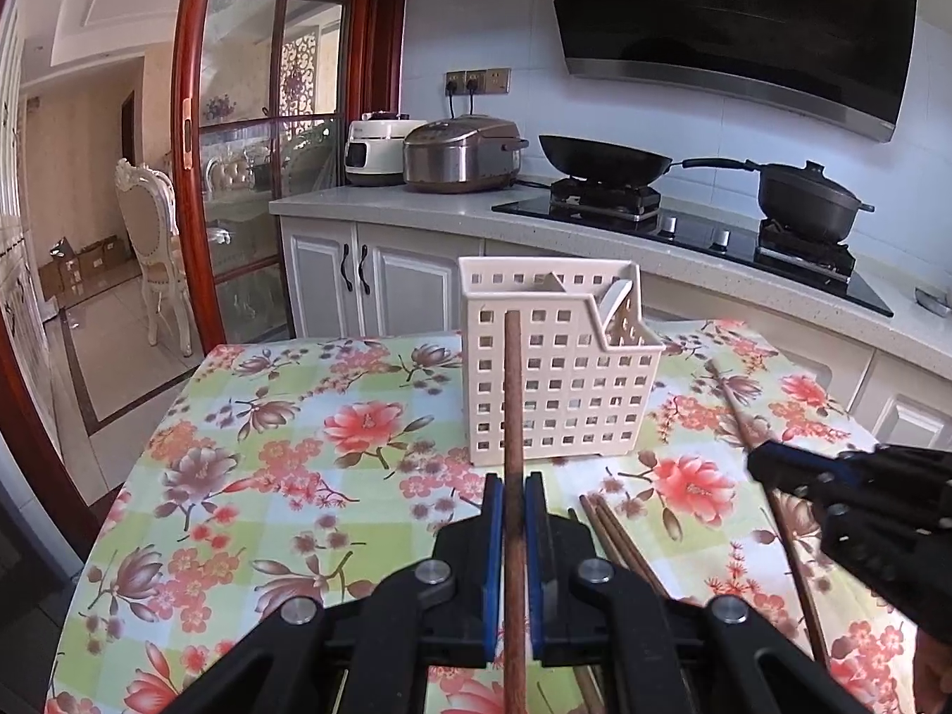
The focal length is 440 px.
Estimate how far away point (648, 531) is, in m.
0.296
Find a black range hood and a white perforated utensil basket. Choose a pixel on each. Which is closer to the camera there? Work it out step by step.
Black range hood: at (647, 17), depth ≈ 74.5 cm
White perforated utensil basket: at (588, 379), depth ≈ 31.4 cm
Compare the depths: 31.4 < 74.5
Closer to the camera: white perforated utensil basket
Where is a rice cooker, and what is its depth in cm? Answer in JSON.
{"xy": [373, 154], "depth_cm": 115.9}
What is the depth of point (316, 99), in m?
1.231
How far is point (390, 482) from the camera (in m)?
0.324
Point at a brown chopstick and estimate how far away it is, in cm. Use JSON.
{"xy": [807, 605], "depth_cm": 22.7}
